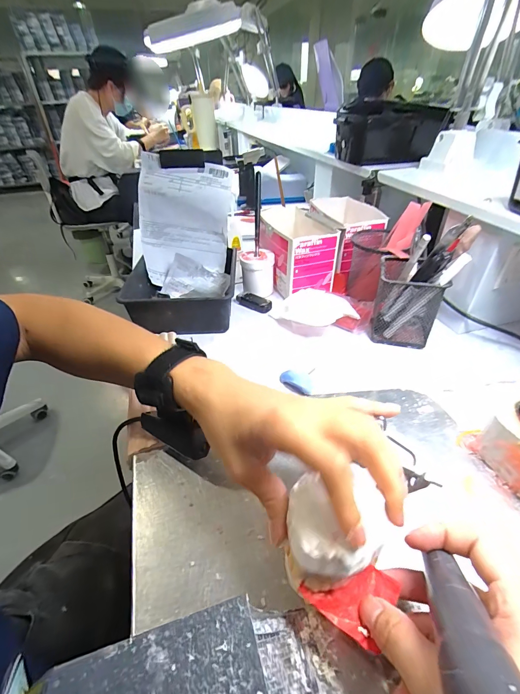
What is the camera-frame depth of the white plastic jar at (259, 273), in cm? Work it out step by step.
Opposite edges: (260, 249), (260, 297)
True size across the line of sight ≈ 7.8 cm
Size in pixels = 297 - 249 = 48 px
Focal length ≈ 320 px
Depth = focal length · true size / size in pixels = 320 · 7.8 / 48 = 52.0 cm
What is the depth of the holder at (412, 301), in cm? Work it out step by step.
Opposite edges: (405, 261), (389, 345)
True size across the line of sight ≈ 11.3 cm
Size in pixels = √((405 - 389)² + (345 - 261)²) = 86 px
Depth = focal length · true size / size in pixels = 320 · 11.3 / 86 = 42.0 cm
